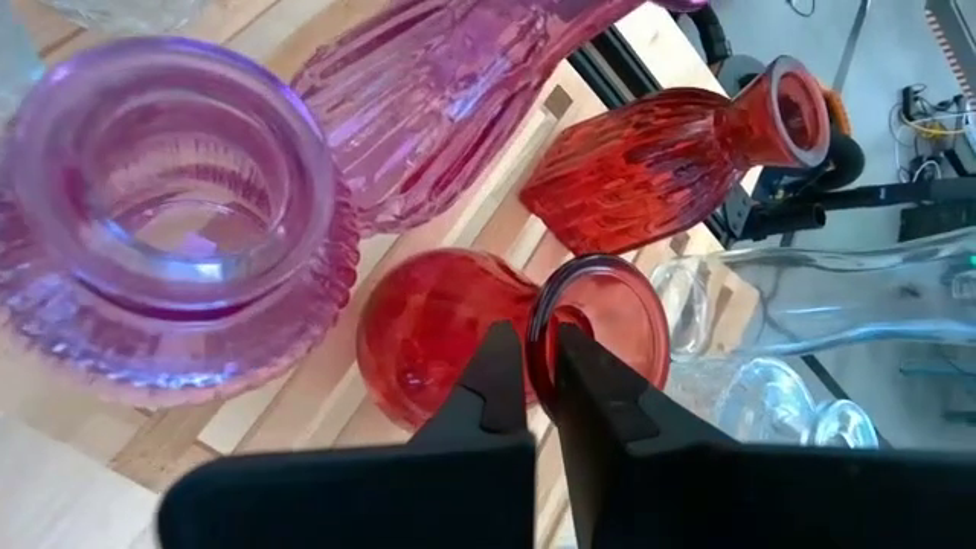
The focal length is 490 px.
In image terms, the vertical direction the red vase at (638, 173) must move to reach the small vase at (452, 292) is down.
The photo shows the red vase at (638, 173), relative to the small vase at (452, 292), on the right.
